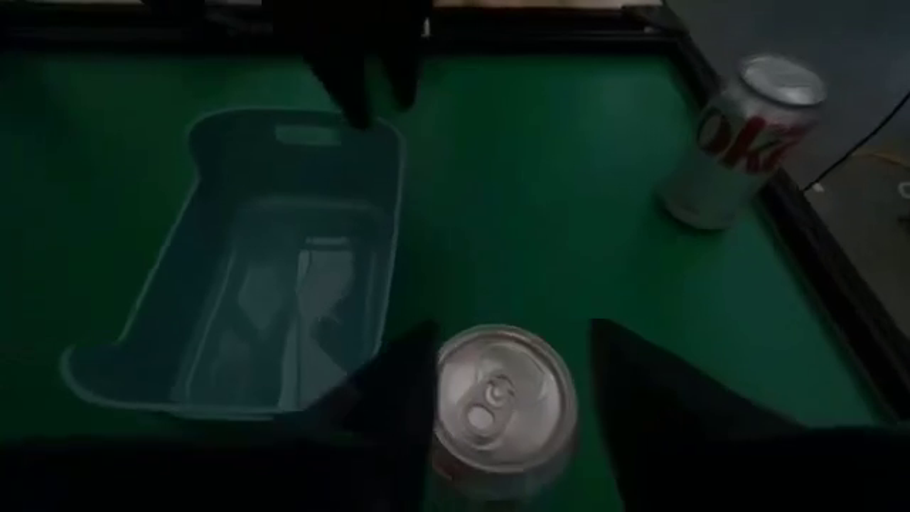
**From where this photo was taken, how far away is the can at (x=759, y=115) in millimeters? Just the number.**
301

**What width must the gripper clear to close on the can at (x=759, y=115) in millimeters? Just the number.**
66

